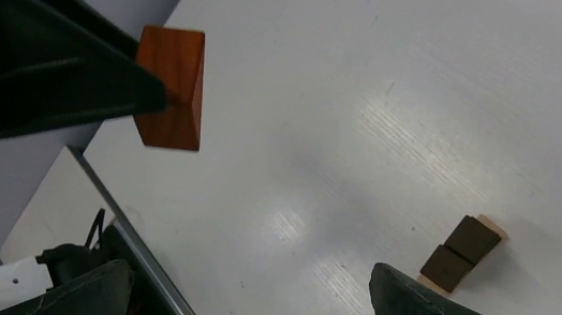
If you cropped rows off the bottom of the photo one at a time, which of the dark brown block at pixel <446, 268> or the reddish-brown wedge block at pixel <171, 54> would disappear first?
A) the dark brown block B) the reddish-brown wedge block
A
Treated as a south-up map, would the dark brown block at pixel <446, 268> lie to the north of the reddish-brown wedge block at pixel <171, 54>?
A) yes B) no
A
Should a rope on the reddish-brown wedge block at pixel <171, 54> be pulled rightwards to centre it in the frame?
A) yes B) no
A
Exchanging the dark brown block at pixel <446, 268> with the reddish-brown wedge block at pixel <171, 54>, does the dark brown block at pixel <446, 268> travel toward the image's left or right side?
A) right B) left
B
If a point cloud filter discards everything nearer than a cutoff distance, which of the dark brown block at pixel <446, 268> or the reddish-brown wedge block at pixel <171, 54> could survive while the other is cut?
A) the reddish-brown wedge block B) the dark brown block
B
Pulling the dark brown block at pixel <446, 268> to centre it in the picture: is the trailing edge its left or right side?
A) left B) right
B
